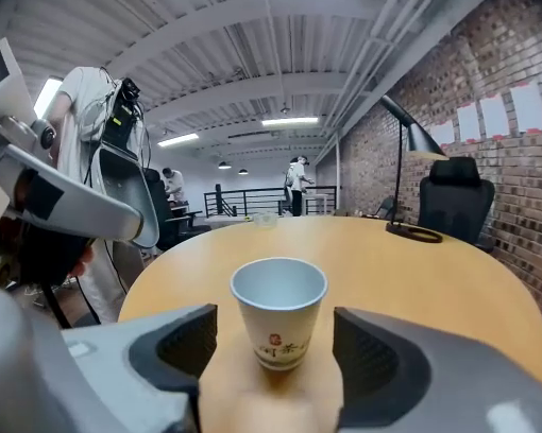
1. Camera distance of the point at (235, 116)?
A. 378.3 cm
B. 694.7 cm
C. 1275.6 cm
A
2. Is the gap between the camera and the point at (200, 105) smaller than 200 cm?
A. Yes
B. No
B
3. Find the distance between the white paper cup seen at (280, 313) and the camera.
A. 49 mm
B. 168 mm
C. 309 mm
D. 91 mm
D
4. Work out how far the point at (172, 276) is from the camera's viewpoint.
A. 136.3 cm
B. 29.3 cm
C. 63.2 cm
B
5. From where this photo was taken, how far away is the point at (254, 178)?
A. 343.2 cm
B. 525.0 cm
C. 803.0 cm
B
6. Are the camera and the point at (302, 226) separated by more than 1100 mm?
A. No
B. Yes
A
